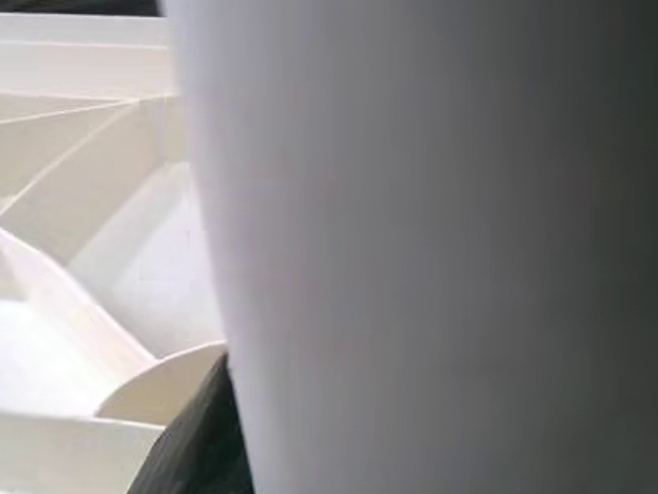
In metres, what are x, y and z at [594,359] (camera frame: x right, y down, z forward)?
(0.022, 0.009, 0.051)

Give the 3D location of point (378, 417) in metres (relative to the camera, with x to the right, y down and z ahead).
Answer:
(0.005, 0.015, 0.057)

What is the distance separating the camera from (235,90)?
5.4 cm

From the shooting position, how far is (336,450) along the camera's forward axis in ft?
0.20

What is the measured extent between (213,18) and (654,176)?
0.118 feet

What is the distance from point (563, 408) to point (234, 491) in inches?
1.30

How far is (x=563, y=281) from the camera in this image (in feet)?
0.16

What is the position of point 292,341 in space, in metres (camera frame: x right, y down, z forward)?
(-0.003, 0.009, 0.059)

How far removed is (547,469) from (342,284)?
2.6cm

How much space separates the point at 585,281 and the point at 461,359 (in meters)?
0.01

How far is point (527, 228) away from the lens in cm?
4.6

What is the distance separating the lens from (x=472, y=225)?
47 millimetres

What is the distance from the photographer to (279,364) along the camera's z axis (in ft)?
0.20

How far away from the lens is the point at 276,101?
5.1 cm

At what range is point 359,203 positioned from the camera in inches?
1.98

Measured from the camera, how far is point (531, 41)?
41mm
